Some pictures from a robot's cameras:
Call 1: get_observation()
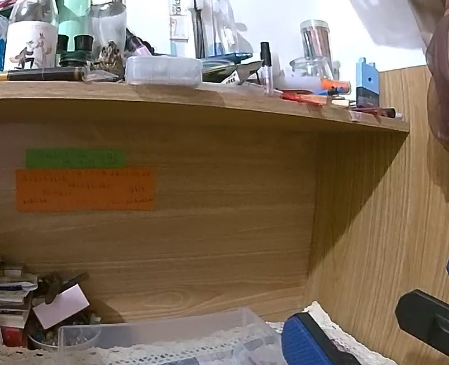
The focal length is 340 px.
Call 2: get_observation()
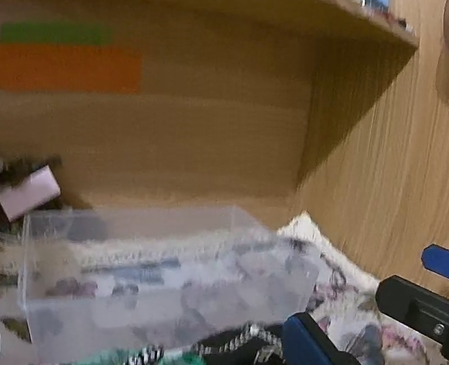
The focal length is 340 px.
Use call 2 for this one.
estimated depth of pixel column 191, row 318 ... 25.7 cm
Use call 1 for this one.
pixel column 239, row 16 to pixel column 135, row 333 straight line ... 55.4 cm
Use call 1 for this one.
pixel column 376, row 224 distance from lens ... 52.2 cm
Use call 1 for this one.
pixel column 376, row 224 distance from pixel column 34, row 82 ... 51.1 cm
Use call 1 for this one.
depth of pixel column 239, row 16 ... 58.7 cm
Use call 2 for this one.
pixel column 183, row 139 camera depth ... 51.3 cm
